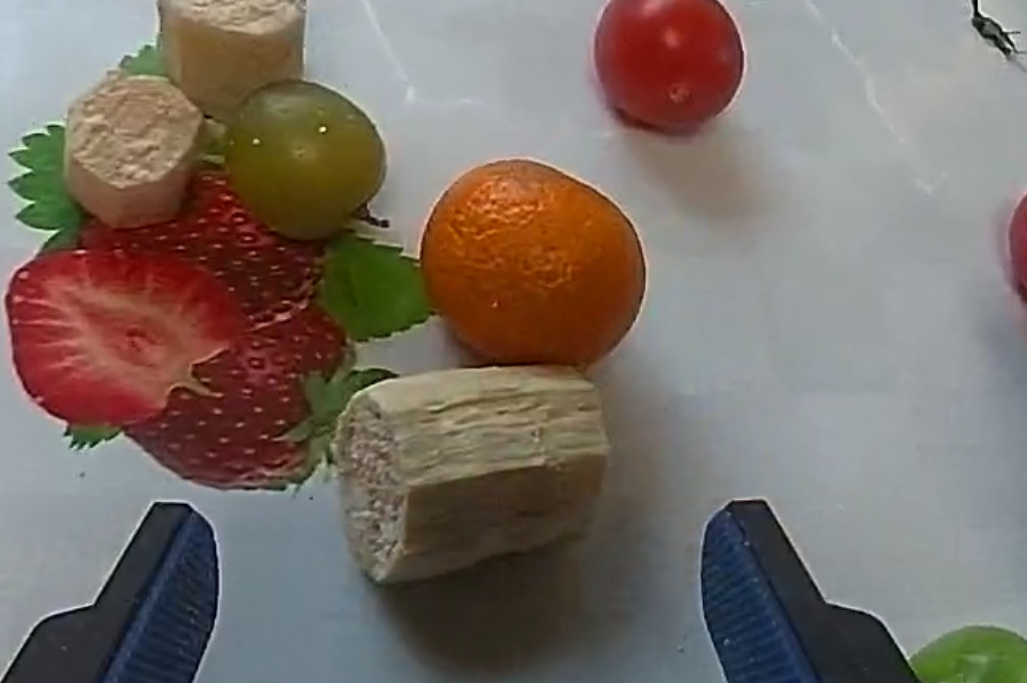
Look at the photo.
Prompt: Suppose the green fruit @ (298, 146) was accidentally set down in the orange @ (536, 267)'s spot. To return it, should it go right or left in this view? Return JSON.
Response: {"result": "left"}

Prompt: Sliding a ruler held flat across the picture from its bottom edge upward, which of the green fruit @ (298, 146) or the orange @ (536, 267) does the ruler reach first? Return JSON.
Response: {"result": "the orange"}

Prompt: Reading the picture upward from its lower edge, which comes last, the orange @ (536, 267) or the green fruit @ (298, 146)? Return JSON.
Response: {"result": "the green fruit"}

